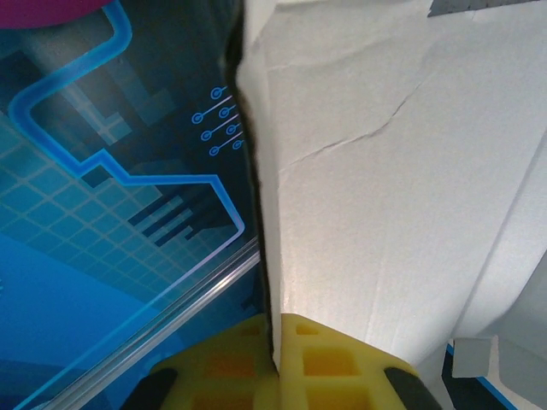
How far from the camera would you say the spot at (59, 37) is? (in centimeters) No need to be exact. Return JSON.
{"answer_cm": 31}

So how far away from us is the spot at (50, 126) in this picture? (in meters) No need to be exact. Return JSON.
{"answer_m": 0.35}

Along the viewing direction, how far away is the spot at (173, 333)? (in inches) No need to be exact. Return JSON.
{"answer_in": 30}

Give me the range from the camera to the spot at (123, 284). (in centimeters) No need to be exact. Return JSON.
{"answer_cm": 60}

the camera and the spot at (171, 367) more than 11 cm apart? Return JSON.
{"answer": false}

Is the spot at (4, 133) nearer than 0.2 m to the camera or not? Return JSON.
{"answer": false}

